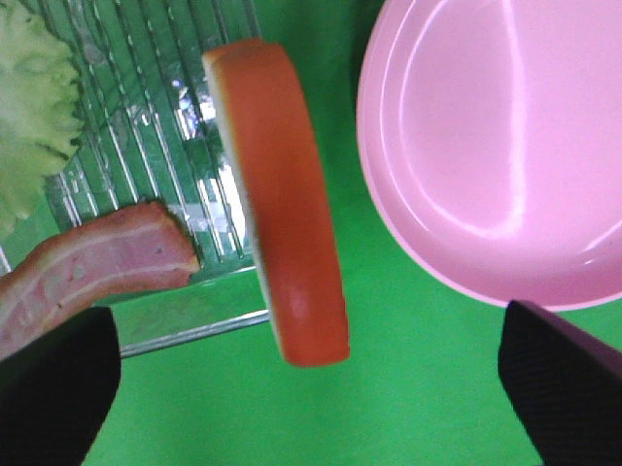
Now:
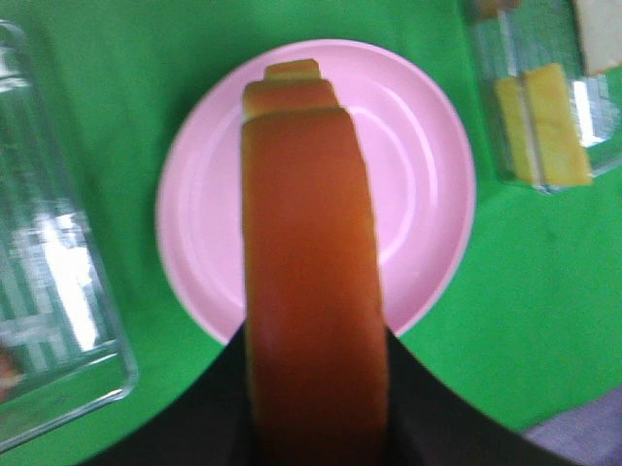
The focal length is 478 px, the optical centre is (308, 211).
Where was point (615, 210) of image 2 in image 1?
out of view
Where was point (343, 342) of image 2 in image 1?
moved
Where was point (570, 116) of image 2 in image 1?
out of view
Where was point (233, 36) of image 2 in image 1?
out of view
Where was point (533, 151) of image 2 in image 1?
out of view
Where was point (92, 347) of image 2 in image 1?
hidden
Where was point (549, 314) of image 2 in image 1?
out of view
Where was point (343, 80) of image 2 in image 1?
out of view
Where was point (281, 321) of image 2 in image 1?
moved
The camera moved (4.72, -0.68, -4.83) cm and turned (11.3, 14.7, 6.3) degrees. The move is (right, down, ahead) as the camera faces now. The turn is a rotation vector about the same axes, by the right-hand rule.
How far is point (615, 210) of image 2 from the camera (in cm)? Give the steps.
In image 1: out of view, so can't triangulate
Depth by eye ~ 42.1 cm
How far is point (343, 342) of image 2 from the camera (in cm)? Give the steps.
In image 1: it moved, so can't triangulate
Depth by eye ~ 6.6 cm
